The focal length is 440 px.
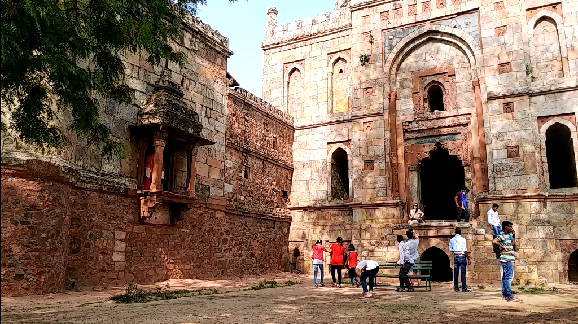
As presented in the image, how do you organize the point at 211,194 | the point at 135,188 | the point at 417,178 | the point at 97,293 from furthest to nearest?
the point at 417,178
the point at 211,194
the point at 135,188
the point at 97,293

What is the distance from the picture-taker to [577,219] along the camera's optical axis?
13.2 meters

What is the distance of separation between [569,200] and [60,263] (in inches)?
543

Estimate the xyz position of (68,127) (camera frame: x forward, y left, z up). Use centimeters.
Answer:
(657, 326, 50)

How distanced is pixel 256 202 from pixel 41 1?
11.7 meters

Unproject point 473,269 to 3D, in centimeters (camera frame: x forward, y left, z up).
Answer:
(1331, -553, -322)

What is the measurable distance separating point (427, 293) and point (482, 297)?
1442 mm

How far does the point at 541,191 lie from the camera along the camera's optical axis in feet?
45.1

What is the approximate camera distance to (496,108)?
14.8 meters

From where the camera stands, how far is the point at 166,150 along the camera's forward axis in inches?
477

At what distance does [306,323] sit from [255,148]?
10.8 metres

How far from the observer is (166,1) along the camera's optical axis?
22.5 ft

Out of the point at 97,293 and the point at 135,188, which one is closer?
the point at 97,293

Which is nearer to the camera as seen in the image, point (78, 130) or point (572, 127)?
point (78, 130)

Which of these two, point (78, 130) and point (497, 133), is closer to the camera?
point (78, 130)

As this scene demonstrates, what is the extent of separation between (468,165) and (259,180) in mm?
7307

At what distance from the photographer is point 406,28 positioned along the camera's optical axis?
55.5ft

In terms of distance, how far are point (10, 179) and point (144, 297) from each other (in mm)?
3228

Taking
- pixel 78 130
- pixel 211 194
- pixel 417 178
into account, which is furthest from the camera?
pixel 417 178

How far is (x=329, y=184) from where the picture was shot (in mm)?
17297

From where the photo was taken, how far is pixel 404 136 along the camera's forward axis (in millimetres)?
16578

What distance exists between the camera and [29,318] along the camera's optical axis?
5.88 metres

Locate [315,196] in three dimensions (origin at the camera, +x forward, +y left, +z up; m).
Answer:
(17.41, -1.03, -1.36)
